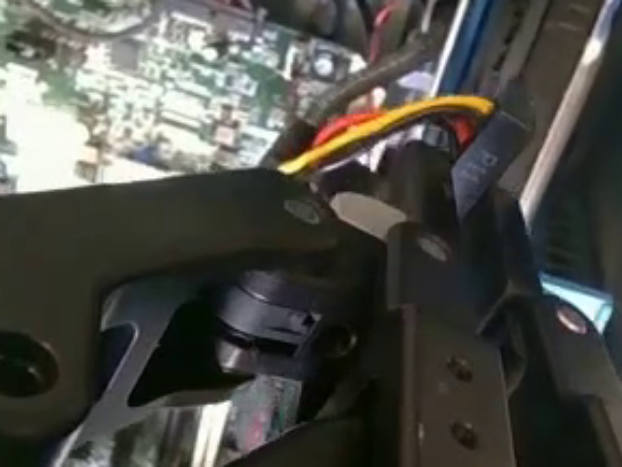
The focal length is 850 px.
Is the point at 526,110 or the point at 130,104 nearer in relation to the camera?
the point at 526,110

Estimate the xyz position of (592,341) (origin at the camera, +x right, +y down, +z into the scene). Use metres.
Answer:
(0.039, 0.015, 0.114)

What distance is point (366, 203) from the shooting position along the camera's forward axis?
0.122 metres

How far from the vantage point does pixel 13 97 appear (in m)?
0.347

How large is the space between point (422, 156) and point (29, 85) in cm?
24.0

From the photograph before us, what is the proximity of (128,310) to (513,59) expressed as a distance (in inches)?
4.06

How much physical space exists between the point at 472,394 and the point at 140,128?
274mm

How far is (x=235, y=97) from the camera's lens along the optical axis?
1.073 ft

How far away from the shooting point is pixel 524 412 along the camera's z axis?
0.353 feet

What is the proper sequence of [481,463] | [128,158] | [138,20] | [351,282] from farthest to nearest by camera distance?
1. [128,158]
2. [138,20]
3. [351,282]
4. [481,463]

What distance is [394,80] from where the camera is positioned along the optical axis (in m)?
0.182

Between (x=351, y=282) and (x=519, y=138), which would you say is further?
(x=519, y=138)

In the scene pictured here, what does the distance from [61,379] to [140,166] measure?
0.927 feet

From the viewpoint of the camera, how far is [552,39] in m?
0.160

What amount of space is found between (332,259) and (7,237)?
3.9 cm

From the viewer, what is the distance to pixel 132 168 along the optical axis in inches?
13.83

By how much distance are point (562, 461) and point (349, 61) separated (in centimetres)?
23.2

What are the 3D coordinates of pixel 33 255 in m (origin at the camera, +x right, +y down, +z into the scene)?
(-0.026, 0.002, 0.085)

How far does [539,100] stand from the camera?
16.7cm

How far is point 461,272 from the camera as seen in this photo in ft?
0.375

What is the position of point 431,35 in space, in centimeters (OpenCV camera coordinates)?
(2.7, -4.3, 18.4)

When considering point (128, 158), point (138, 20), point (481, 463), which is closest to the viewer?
point (481, 463)
